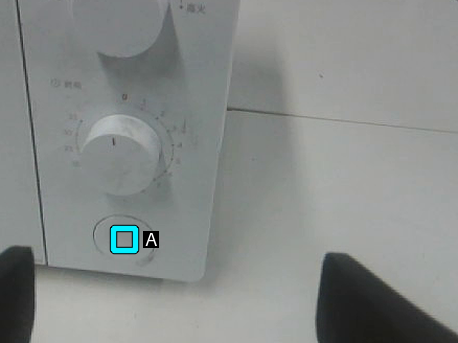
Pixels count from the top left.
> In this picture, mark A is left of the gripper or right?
Left
